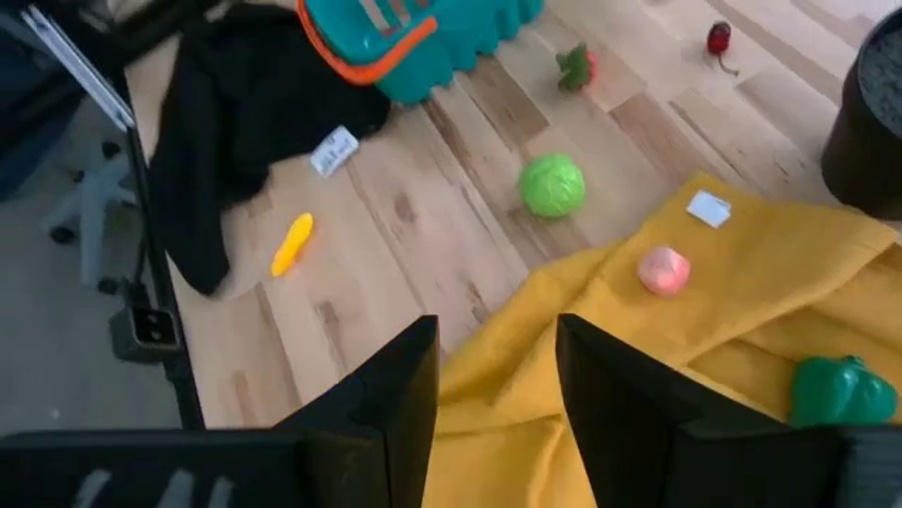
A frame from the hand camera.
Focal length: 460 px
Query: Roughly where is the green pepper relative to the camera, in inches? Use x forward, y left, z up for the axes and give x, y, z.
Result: (10.0, -8.4, -3.1)
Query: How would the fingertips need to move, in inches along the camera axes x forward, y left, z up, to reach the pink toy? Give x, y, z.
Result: (7.7, -4.9, 0.4)
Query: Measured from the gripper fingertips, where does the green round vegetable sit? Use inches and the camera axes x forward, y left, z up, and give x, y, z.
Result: (9.4, -2.4, 2.8)
